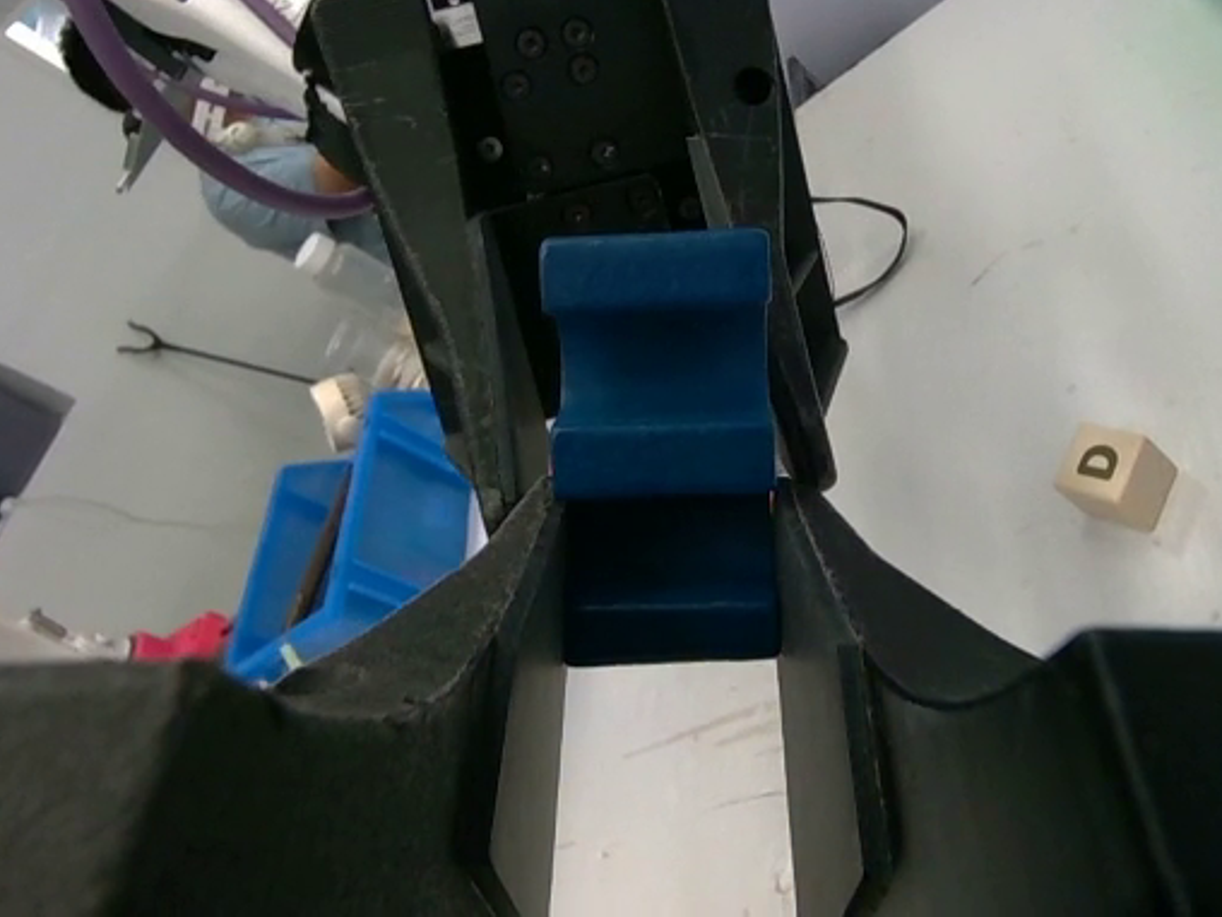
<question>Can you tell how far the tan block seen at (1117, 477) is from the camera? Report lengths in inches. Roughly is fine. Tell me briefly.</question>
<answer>From the lens, the tan block seen at (1117, 477) is about 14 in away.</answer>
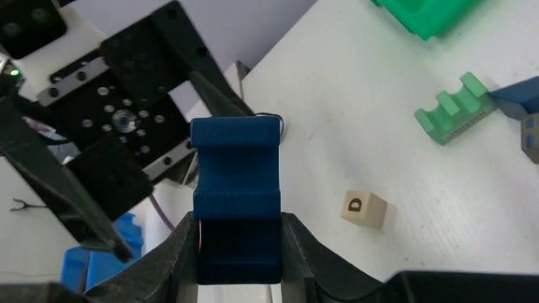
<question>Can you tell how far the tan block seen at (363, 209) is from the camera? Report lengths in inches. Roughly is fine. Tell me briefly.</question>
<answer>From the lens, the tan block seen at (363, 209) is about 14 in away.</answer>
